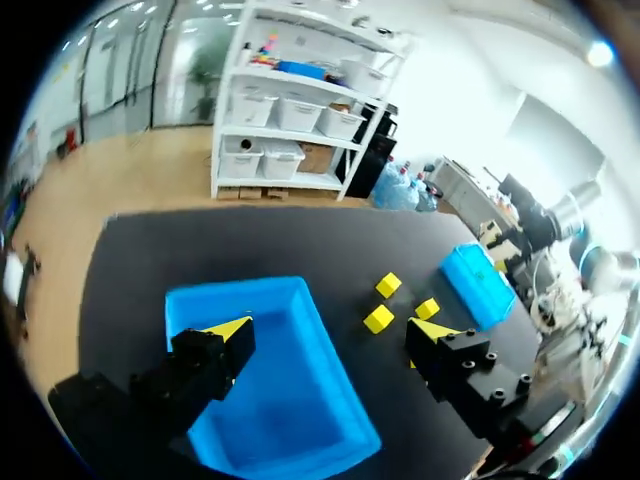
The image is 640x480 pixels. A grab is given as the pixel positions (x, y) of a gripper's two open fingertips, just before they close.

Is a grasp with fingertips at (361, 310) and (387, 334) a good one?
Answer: Yes

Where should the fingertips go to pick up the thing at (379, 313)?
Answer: [[366, 304], [388, 338]]

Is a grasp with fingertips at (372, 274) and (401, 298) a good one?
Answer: Yes

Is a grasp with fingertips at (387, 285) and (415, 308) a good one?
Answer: No

